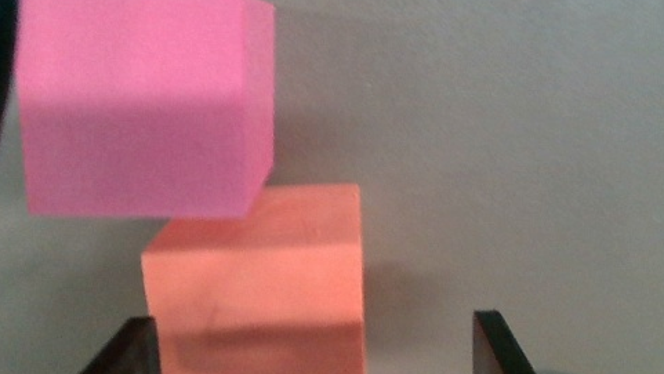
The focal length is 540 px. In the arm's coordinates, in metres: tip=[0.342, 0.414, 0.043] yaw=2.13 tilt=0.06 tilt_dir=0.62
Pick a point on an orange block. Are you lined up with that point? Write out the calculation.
Orange block: pixel (258, 307)
Going straight down, the gripper lands at: (329, 336)
Offset right in the image ~ -0.019 m
Offset up in the image ~ 0.014 m
Image right, in the arm's axes = (cos(yaw), sin(yaw)) = (cos(2.13), sin(2.13)) = (-0.531, 0.848)
Image up, in the arm's axes = (-sin(yaw), cos(yaw)) = (-0.848, -0.531)
Move = offset right * image right + offset up * image up = -0.019 * (-0.531, 0.848) + 0.014 * (-0.848, -0.531) = (-0.002, -0.024) m
Goal = tip + move = (0.342, 0.414) + (-0.002, -0.024) = (0.340, 0.390) m
Length of the move = sqrt((-0.002)**2 + (-0.024)**2) = 0.024 m
Lined up (within 0.02 m)? 0.024 >= 0.02, so no
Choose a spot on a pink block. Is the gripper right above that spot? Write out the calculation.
Pink block: pixel (142, 104)
Going straight down, the gripper lands at: (329, 336)
Offset right in the image ~ -0.046 m
Offset up in the image ~ 0.073 m
Image right, in the arm's axes = (cos(yaw), sin(yaw)) = (cos(2.13), sin(2.13)) = (-0.531, 0.848)
Image up, in the arm's axes = (-sin(yaw), cos(yaw)) = (-0.848, -0.531)
Move = offset right * image right + offset up * image up = -0.046 * (-0.531, 0.848) + 0.073 * (-0.848, -0.531) = (-0.037, -0.078) m
Goal = tip + move = (0.342, 0.414) + (-0.037, -0.078) = (0.305, 0.336) m
Length of the move = sqrt((-0.037)**2 + (-0.078)**2) = 0.086 m
Lined up (within 0.02 m)? 0.086 >= 0.02, so no
